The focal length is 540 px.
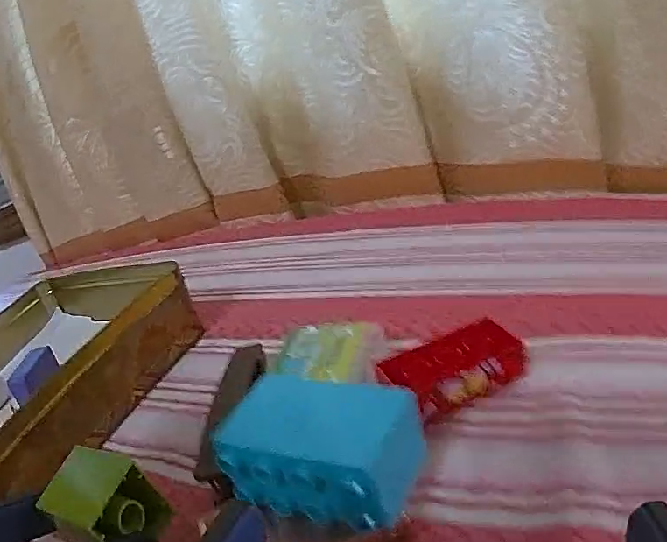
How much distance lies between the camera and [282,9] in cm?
46.2

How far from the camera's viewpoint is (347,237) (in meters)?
0.47

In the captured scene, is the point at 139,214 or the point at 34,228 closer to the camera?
the point at 139,214

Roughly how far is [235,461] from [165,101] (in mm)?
467

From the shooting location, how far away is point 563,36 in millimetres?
385

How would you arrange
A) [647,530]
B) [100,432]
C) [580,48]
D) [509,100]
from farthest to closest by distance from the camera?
[509,100] → [580,48] → [100,432] → [647,530]

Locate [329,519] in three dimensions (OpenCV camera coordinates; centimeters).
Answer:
(-0.4, 8.2, 16.6)

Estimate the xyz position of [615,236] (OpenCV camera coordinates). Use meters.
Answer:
(0.203, -0.031, 0.355)

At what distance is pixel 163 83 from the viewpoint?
1.719 feet

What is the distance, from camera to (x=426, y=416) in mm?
225

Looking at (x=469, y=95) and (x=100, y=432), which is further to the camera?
(x=469, y=95)

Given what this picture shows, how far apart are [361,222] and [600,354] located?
29.3cm

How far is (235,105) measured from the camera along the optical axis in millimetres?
521

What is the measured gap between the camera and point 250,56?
522mm

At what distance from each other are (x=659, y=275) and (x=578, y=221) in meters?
0.11

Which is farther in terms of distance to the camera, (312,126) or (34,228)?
(34,228)

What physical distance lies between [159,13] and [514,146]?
0.36 meters

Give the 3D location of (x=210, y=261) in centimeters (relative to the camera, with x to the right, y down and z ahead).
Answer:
(-12.0, -1.2, 51.5)

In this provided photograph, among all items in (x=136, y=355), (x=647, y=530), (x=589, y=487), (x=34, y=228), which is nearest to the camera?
(x=647, y=530)

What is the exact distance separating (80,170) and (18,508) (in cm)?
53.5

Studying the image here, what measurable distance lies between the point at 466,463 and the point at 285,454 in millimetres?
81

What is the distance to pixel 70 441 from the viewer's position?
26.3cm

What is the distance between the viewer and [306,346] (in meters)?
0.27
